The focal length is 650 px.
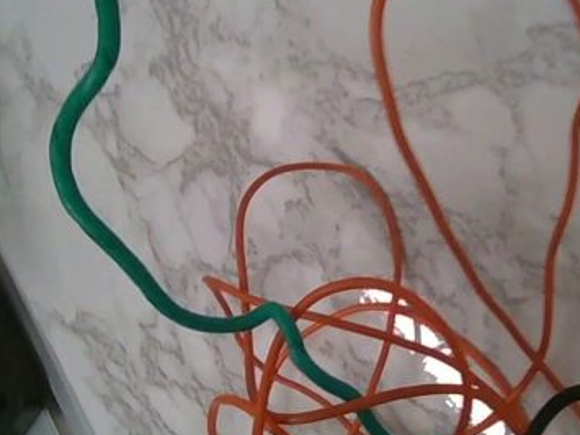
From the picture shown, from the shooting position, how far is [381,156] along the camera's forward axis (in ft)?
0.52

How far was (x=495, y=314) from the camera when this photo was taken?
138 millimetres

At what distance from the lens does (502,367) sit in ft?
0.45

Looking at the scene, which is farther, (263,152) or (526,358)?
(263,152)

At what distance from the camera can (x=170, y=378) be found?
20.0cm

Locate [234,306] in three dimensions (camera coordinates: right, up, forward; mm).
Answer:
(-16, -26, 185)

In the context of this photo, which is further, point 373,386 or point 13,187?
point 13,187

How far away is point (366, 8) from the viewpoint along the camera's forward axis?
0.538ft

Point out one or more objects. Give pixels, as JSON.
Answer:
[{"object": "green wire", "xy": [111, 241]}]

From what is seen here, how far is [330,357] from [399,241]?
0.04 meters

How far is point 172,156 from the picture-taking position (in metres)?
0.21

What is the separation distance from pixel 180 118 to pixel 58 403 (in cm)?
11.7

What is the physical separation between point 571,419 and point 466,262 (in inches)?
1.55

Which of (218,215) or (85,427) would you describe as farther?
(85,427)

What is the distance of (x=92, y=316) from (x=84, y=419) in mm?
37

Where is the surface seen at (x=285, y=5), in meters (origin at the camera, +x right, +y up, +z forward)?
(-0.001, 0.058, 0.181)

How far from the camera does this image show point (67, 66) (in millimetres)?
245

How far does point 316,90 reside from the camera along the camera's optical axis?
172 millimetres
